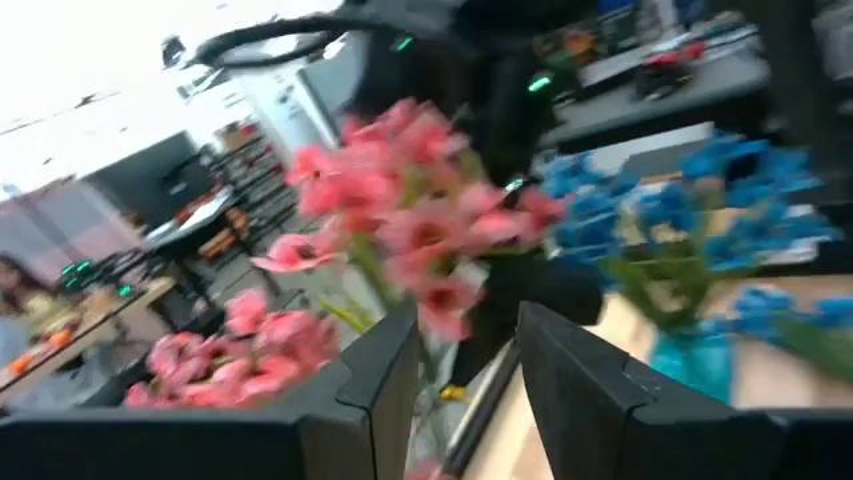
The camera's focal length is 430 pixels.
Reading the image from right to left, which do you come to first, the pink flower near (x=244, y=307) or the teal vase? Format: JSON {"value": "the teal vase"}
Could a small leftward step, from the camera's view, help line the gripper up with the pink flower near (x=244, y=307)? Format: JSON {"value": "yes"}
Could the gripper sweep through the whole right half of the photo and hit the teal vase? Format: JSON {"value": "yes"}
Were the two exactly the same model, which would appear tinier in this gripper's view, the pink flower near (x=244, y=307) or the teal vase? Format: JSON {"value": "the teal vase"}
